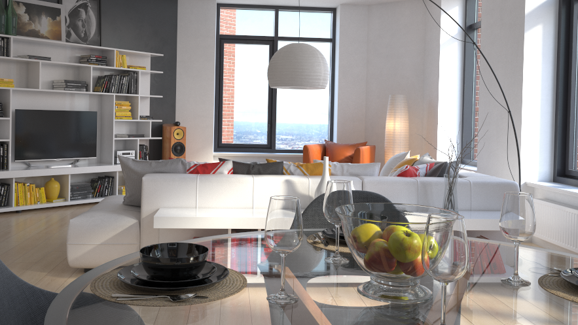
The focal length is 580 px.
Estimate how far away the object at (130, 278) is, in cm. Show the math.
Edge pixels: (117, 277), (226, 275)
Physical size ≈ 25.5 cm
Size in the image = √((226 − 117)² + (277 − 275)²) = 109 px
Depth = focal length × physical size / size in the image = 580 × 25.5 / 109 = 135.7 cm
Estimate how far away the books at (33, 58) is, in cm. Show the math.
Edge pixels: (16, 55), (51, 59)
Physical size ≈ 42.5 cm
Size in the image = √((51 − 16)² + (59 − 55)²) = 35 px
Depth = focal length × physical size / size in the image = 580 × 42.5 / 35 = 704.3 cm
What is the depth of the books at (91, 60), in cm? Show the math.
Edge pixels: (79, 60), (106, 61)
Physical size ≈ 36.6 cm
Size in the image = √((106 − 79)² + (61 − 60)²) = 27 px
Depth = focal length × physical size / size in the image = 580 × 36.6 / 27 = 786.2 cm
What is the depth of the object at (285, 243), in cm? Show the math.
Edge pixels: (283, 196), (283, 304)
Physical size ≈ 23.4 cm
Size in the image = 304 − 196 = 108 px
Depth = focal length × physical size / size in the image = 580 × 23.4 / 108 = 125.7 cm
